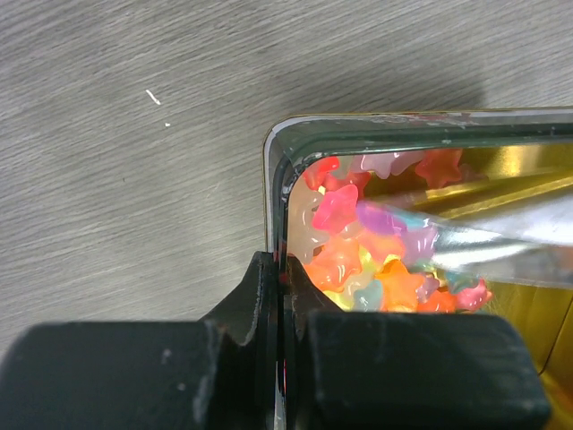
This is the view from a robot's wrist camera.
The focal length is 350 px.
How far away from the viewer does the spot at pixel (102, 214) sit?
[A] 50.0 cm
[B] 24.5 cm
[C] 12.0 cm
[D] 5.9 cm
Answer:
[B]
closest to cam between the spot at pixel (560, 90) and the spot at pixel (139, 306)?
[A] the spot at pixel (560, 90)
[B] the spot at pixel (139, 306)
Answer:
[A]
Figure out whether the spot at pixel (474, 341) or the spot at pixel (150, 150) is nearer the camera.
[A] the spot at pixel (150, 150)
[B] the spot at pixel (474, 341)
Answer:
[B]
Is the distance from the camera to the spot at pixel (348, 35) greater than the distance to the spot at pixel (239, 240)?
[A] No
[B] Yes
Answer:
[A]
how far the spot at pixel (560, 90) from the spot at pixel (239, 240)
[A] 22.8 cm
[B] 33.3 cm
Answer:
[A]
